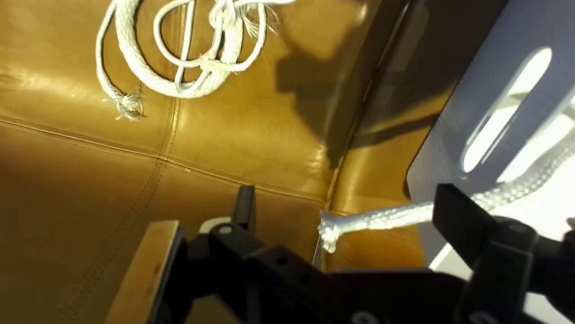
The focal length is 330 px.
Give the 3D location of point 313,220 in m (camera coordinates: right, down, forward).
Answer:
(0.030, 0.067, 0.380)

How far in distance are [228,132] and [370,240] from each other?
0.708ft

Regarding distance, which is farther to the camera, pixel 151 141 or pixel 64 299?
pixel 151 141

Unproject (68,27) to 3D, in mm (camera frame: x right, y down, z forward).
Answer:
(-235, -145, 354)

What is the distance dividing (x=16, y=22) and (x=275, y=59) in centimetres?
27.9

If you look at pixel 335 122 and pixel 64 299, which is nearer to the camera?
pixel 64 299

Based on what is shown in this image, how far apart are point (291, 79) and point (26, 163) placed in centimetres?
30.0

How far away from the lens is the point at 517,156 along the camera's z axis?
0.209 metres

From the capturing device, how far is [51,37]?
1.181 feet

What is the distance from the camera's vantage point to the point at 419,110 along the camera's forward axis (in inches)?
13.72

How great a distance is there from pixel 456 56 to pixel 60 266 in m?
0.417

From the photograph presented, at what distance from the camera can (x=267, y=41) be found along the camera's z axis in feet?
1.117

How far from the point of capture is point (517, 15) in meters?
0.269

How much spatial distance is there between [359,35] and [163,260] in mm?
297

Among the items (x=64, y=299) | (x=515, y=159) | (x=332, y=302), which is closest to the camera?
(x=332, y=302)

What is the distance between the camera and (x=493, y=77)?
0.273 meters

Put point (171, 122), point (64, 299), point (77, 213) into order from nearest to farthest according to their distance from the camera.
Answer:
point (64, 299), point (77, 213), point (171, 122)

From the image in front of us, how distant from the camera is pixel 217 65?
14.09 inches

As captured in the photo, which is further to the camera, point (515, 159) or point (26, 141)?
point (26, 141)

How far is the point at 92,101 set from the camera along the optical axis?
38.7cm

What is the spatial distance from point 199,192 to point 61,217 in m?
0.137

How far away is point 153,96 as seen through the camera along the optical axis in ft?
1.257

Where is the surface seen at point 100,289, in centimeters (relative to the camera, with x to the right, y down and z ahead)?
(-16.3, 11.1, 28.8)
